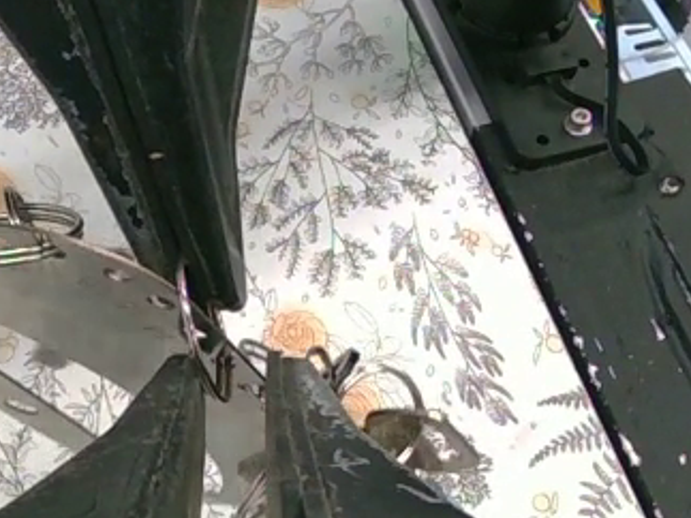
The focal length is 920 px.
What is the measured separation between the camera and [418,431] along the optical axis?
395 millimetres

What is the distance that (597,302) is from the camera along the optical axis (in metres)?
0.435

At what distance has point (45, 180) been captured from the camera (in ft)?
1.482

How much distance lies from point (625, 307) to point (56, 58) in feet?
1.181

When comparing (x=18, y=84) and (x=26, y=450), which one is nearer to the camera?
(x=26, y=450)

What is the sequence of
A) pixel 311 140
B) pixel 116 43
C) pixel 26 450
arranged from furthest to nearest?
pixel 311 140
pixel 26 450
pixel 116 43

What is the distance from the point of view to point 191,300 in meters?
0.141

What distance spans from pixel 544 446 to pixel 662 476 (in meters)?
0.049

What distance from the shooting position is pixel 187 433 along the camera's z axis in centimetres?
10.8

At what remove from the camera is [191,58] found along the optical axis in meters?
0.124

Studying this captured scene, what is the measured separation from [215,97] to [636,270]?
0.337 metres

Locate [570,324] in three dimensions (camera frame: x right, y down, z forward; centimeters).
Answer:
(10.1, 3.0, 42.9)

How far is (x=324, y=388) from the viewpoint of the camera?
124 millimetres

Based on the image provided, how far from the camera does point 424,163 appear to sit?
0.469 meters

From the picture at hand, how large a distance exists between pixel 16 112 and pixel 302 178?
0.157 metres

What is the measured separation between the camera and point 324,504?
85 millimetres

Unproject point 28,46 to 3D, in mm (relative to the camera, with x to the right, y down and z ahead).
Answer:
(-42, -28, 117)

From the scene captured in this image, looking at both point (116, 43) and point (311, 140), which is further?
point (311, 140)

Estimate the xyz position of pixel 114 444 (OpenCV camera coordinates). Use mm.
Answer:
(-26, 20, 99)

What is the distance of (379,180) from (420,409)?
120mm

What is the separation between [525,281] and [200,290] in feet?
1.044

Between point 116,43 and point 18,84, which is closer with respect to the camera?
point 116,43

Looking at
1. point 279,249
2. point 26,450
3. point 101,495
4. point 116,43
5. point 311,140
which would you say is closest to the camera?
point 101,495
